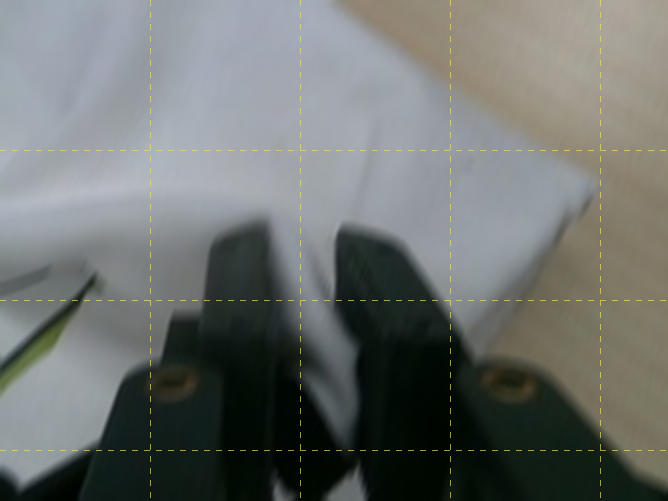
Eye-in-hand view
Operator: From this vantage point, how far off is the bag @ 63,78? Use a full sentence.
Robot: From the lens, the bag @ 63,78 is about 160 mm away.
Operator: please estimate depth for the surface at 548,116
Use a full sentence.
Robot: From where the picture was taken, the surface at 548,116 is about 192 mm away.
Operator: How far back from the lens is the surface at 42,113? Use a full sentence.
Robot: Relative to the camera, the surface at 42,113 sits at a depth of 156 mm.
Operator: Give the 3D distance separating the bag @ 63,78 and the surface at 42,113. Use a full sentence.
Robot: A string stretched from the bag @ 63,78 to the surface at 42,113 would measure 11 mm.
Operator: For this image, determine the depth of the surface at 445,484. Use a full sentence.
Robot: Relative to the camera, the surface at 445,484 sits at a depth of 77 mm.
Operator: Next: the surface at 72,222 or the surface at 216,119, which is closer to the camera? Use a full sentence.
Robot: The nearer to the camera, of the surface at 72,222 and the surface at 216,119, is the surface at 72,222.
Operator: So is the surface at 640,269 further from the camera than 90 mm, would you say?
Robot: Yep.
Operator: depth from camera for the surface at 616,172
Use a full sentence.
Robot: The image puts the surface at 616,172 at a depth of 185 mm.
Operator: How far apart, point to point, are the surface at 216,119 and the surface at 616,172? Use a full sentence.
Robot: Between the surface at 216,119 and the surface at 616,172, the distance is 109 mm.
